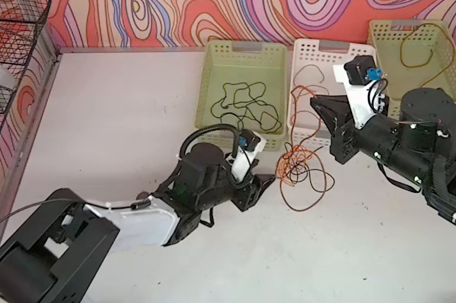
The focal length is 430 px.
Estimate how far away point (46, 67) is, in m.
1.25
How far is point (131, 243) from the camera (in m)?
0.58
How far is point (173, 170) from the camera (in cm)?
73.7
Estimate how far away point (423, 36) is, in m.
1.25
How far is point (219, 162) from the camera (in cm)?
71.4
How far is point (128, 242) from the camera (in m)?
0.56
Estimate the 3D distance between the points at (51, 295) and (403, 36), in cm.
110.4
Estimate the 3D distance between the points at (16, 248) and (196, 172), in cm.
28.3
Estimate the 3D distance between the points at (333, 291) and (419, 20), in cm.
78.1
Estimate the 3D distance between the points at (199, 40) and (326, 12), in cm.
37.2
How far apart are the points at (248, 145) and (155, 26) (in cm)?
59.3
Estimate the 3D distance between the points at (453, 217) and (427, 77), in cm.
71.0
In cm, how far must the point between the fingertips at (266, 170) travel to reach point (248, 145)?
13.8
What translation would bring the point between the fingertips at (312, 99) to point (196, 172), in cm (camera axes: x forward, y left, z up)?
2.5, 18.2, -11.7
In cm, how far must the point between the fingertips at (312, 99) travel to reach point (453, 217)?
25.6
